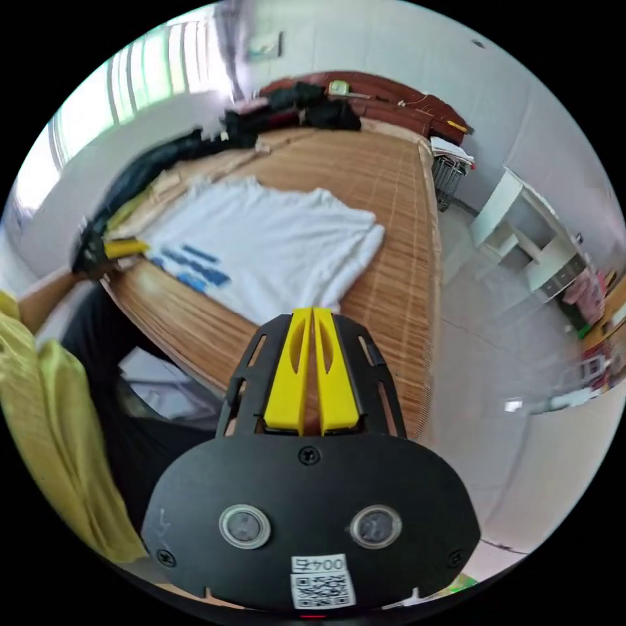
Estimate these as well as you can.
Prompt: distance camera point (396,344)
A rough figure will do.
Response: 37 centimetres.

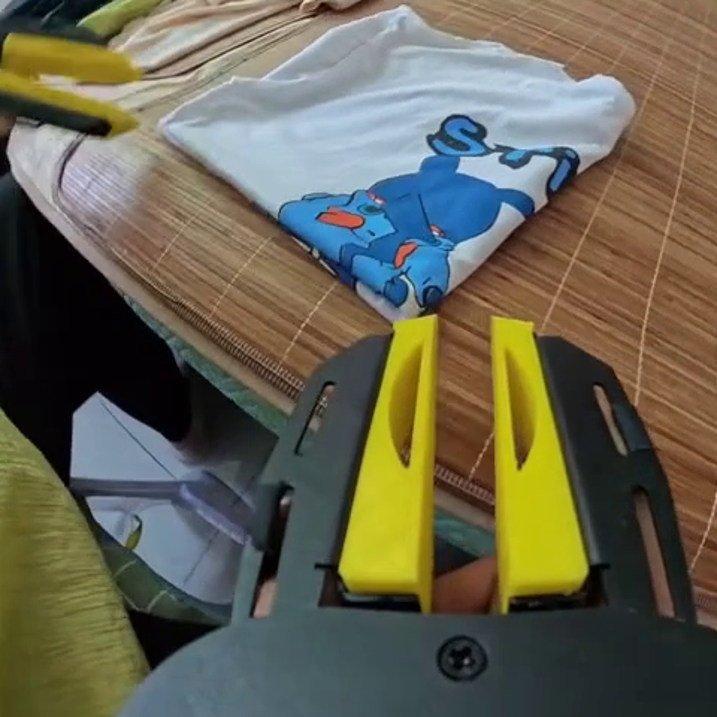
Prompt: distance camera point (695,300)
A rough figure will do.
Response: 39 centimetres.

